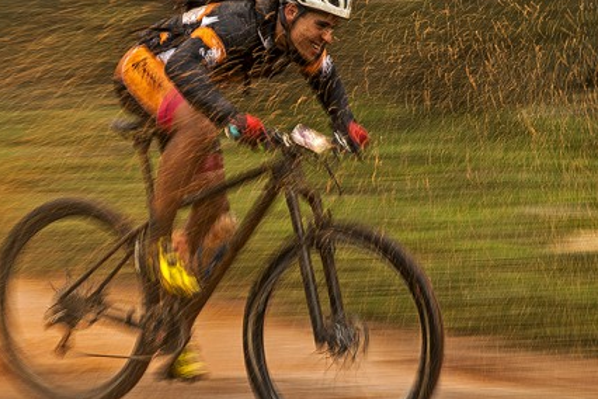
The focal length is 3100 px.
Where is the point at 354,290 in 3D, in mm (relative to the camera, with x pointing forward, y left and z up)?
(11439, -204, -334)

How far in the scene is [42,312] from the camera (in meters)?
13.1

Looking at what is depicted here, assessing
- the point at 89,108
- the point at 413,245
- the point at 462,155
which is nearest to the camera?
the point at 413,245

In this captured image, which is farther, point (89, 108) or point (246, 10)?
point (89, 108)

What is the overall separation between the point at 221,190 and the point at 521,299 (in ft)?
17.5

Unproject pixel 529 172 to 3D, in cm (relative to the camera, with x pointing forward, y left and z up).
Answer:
(2269, -169, 20)

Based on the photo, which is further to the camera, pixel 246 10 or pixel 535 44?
pixel 535 44

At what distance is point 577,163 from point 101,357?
10795 millimetres

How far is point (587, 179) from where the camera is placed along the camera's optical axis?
73.2 ft

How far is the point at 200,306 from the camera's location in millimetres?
11885

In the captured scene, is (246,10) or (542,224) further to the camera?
(542,224)

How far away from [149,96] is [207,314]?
13.6ft

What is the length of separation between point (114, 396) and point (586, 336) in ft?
11.8

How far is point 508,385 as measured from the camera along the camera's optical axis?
13.7m

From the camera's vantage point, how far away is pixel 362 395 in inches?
446

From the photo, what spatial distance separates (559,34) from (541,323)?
898 centimetres

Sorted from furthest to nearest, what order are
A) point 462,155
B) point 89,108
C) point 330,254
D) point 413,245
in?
point 89,108 → point 462,155 → point 413,245 → point 330,254

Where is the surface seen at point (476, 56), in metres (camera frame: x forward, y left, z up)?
(26.29, -1.50, 1.21)

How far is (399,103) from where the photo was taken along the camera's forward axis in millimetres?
26891

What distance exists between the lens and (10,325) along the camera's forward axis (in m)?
13.3

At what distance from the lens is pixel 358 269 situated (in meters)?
11.2

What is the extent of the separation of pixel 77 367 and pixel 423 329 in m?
2.66

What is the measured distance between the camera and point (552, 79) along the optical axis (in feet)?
81.9
